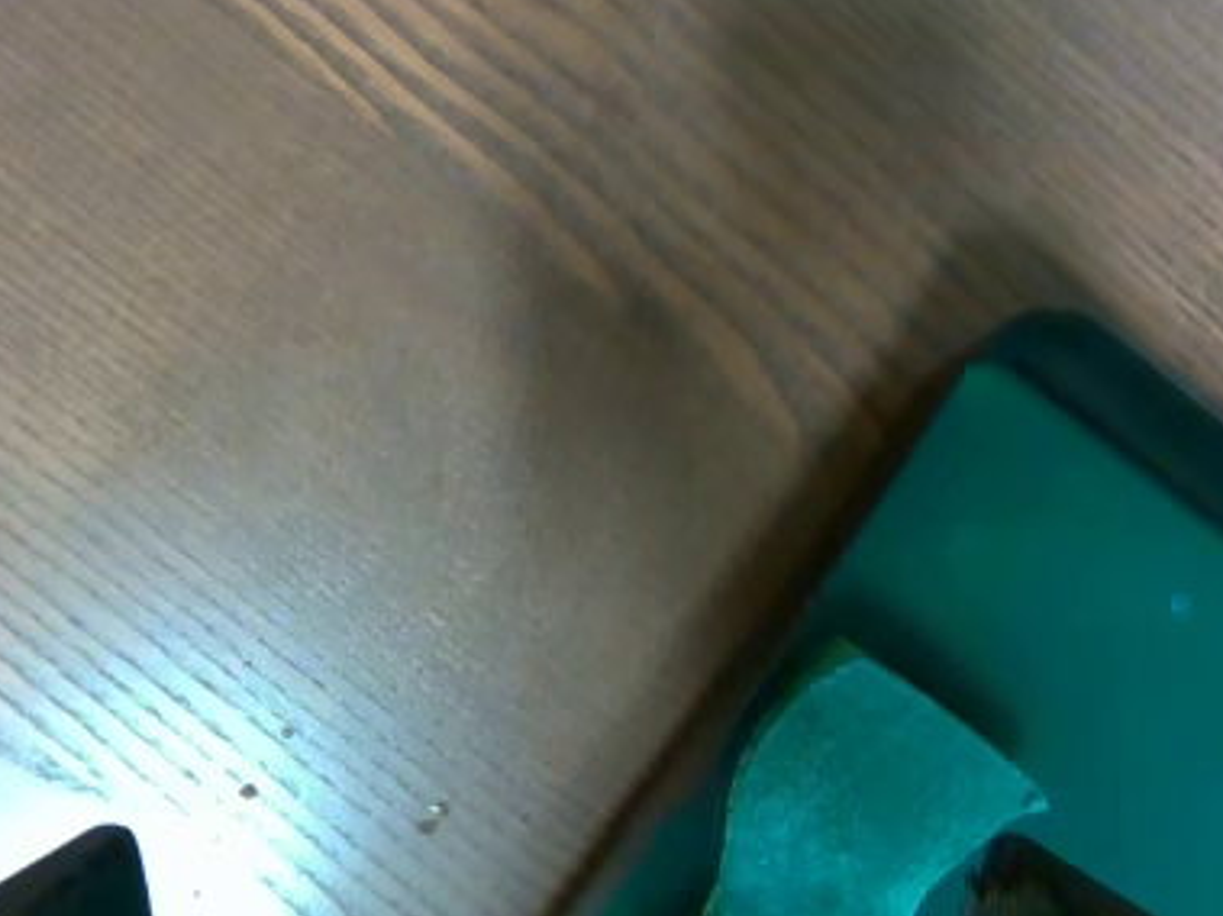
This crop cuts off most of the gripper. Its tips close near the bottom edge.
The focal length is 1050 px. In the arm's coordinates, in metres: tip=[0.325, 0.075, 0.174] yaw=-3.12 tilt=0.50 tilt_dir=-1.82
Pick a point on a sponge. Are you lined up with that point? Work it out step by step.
Sponge: pixel (879, 791)
Spot straight below the gripper: (456, 658)
Gap right in the picture ≈ 0.103 m
Gap up in the picture ≈ -0.030 m
Picture right, in the arm's axes = (cos(yaw), sin(yaw)) = (cos(-3.12), sin(-3.12)) = (-1.000, -0.022)
Picture up, in the arm's axes = (-sin(yaw), cos(yaw)) = (0.022, -1.000)
Move = gap right × picture right + gap up × picture up = 0.103 × (-1.000, -0.022) + (-0.030) × (0.022, -1.000) = (-0.104, 0.028) m
Goal = tip + move = (0.325, 0.075) + (-0.104, 0.028) = (0.221, 0.103) m
Length of the move = √((-0.104)² + 0.028²) = 0.108 m
Lined up (within 0.02 m)? 0.108 ≥ 0.02, so no
